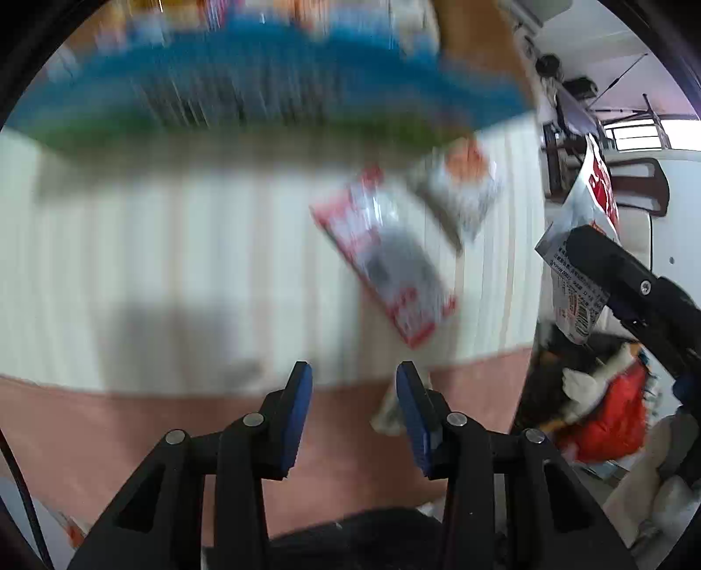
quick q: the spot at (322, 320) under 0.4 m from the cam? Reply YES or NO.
YES
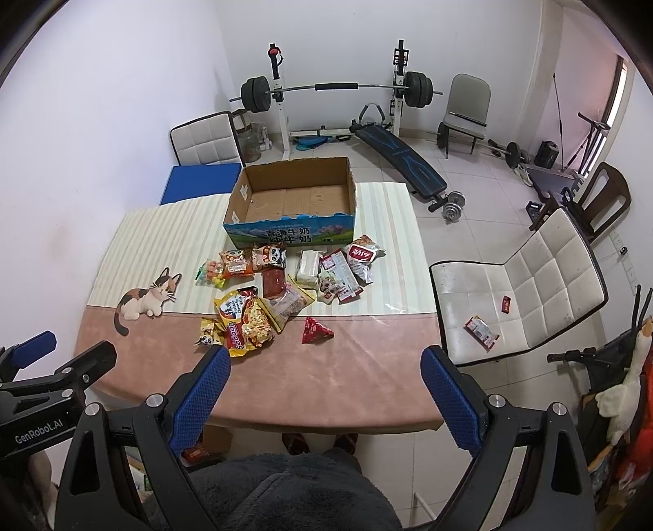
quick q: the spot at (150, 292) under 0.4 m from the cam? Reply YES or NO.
NO
